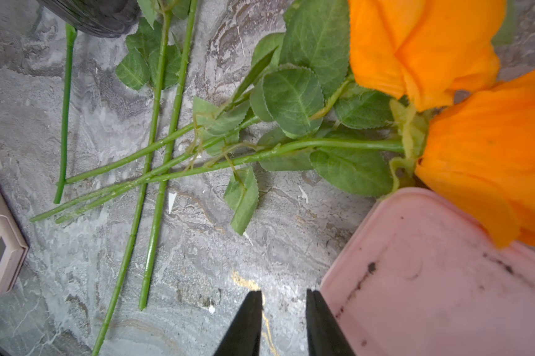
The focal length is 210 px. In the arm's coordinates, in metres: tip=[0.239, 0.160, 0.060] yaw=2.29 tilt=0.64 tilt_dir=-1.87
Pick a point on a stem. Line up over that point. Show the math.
Stem: at (63, 156)
Spot straight below the gripper: (314, 267)
Gap right in the image ≈ -0.294 m
Gap up in the image ≈ 0.088 m
Image right, in the arm's axes = (cos(yaw), sin(yaw)) = (cos(2.29), sin(2.29)) = (-0.659, 0.752)
Image up, in the arm's axes = (-sin(yaw), cos(yaw)) = (-0.752, -0.659)
Move = gap right × image right + gap up × image up = -0.294 × (-0.659, 0.752) + 0.088 × (-0.752, -0.659) = (0.128, -0.279) m
Target = tip + move = (0.239, 0.160) + (0.128, -0.279) = (0.367, -0.119) m
Length of the move = √(0.128² + (-0.279)²) = 0.307 m
Lined up before moving (within 0.02 m)? 0.307 ≥ 0.02, so no
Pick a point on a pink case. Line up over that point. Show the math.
Pink case: at (436, 302)
Spot straight below the gripper: (314, 267)
Gap right in the image ≈ 0.064 m
Gap up in the image ≈ 0.001 m
Image right, in the arm's axes = (cos(yaw), sin(yaw)) = (cos(2.29), sin(2.29)) = (-0.659, 0.752)
Image up, in the arm's axes = (-sin(yaw), cos(yaw)) = (-0.752, -0.659)
Move = gap right × image right + gap up × image up = 0.064 × (-0.659, 0.752) + 0.001 × (-0.752, -0.659) = (-0.043, 0.047) m
Target = tip + move = (0.239, 0.160) + (-0.043, 0.047) = (0.196, 0.207) m
Length of the move = √((-0.043)² + 0.047²) = 0.064 m
Lined up before moving (within 0.02 m)? 0.064 ≥ 0.02, so no
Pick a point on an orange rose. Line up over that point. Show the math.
Orange rose: at (506, 160)
Spot straight below the gripper: (314, 267)
Gap right in the image ≈ 0.079 m
Gap up in the image ≈ 0.056 m
Image right, in the arm's axes = (cos(yaw), sin(yaw)) = (cos(2.29), sin(2.29)) = (-0.659, 0.752)
Image up, in the arm's axes = (-sin(yaw), cos(yaw)) = (-0.752, -0.659)
Move = gap right × image right + gap up × image up = 0.079 × (-0.659, 0.752) + 0.056 × (-0.752, -0.659) = (-0.094, 0.023) m
Target = tip + move = (0.239, 0.160) + (-0.094, 0.023) = (0.145, 0.183) m
Length of the move = √((-0.094)² + 0.023²) = 0.097 m
Lined up before moving (within 0.02 m)? 0.097 ≥ 0.02, so no
